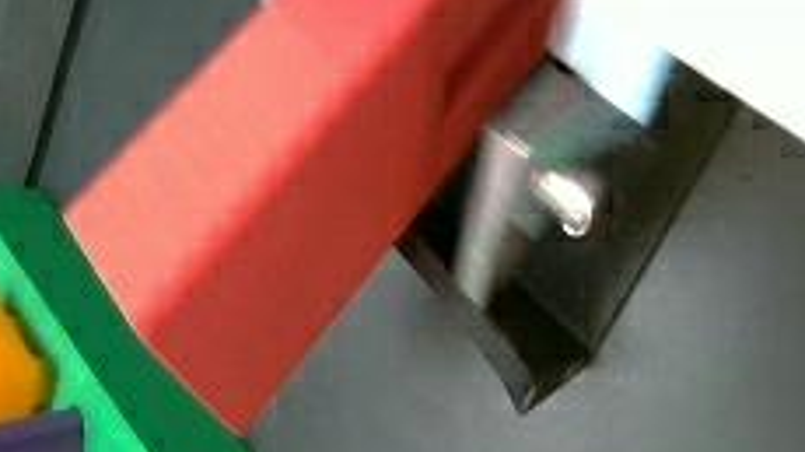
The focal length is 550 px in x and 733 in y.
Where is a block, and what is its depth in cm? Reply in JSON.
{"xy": [257, 201], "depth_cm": 10.1}
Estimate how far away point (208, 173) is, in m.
0.102
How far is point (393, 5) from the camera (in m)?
0.112
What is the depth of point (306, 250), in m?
0.118
